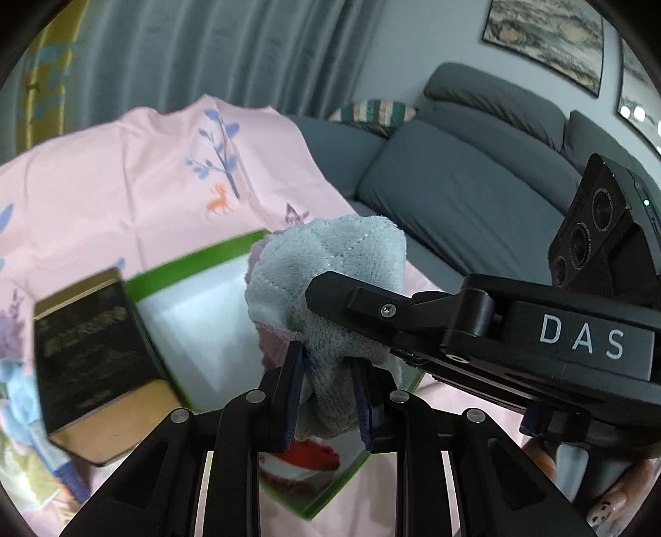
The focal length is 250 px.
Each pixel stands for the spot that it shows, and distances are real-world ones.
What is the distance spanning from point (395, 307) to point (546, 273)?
0.682m

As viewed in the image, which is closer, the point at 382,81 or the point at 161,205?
the point at 161,205

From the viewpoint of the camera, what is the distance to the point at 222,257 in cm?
30.8

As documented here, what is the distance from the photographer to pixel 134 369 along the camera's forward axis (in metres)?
0.132

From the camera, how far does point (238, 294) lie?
33.1 centimetres

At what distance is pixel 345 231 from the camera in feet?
0.383

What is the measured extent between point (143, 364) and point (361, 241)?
16.6 centimetres

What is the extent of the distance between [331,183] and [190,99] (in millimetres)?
647

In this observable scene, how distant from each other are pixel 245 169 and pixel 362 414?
20.23 inches

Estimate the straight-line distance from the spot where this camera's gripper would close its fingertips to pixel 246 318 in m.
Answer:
0.202

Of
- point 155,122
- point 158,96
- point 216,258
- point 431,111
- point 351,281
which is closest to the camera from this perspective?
point 351,281

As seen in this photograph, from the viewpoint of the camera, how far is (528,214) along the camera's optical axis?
0.532m

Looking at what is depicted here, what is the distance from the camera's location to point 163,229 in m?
0.386

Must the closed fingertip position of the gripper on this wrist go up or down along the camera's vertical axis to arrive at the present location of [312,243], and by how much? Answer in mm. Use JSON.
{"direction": "up", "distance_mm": 53}

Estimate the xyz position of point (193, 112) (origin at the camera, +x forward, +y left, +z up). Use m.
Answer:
(0.432, 0.311, 0.397)

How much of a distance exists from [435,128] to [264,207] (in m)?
0.635

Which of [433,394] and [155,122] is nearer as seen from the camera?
[433,394]

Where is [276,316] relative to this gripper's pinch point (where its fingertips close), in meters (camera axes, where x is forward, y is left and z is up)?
(-0.014, 0.024, 0.019)

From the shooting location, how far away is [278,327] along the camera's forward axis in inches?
4.54

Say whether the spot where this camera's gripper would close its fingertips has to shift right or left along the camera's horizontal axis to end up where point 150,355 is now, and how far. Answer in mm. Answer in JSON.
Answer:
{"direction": "left", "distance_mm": 128}

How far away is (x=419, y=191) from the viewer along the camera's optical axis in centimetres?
65.2

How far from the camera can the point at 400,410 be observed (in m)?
0.071

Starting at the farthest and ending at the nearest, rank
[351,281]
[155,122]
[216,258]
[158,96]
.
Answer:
[158,96]
[155,122]
[216,258]
[351,281]

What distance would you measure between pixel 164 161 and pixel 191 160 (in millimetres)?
60

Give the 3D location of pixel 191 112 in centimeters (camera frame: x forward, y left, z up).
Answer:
(43.3, 32.0, 40.0)

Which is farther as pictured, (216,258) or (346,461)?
(216,258)

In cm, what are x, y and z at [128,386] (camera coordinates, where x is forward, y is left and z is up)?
(12.1, 13.4, -7.0)
